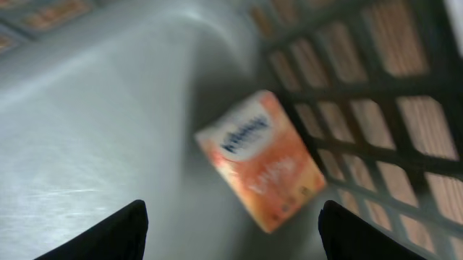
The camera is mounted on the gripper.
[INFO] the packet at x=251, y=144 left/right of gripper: right
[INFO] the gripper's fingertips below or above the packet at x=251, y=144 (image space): below
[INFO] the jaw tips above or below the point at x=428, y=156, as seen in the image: below
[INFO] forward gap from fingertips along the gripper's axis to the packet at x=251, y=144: 5.3cm
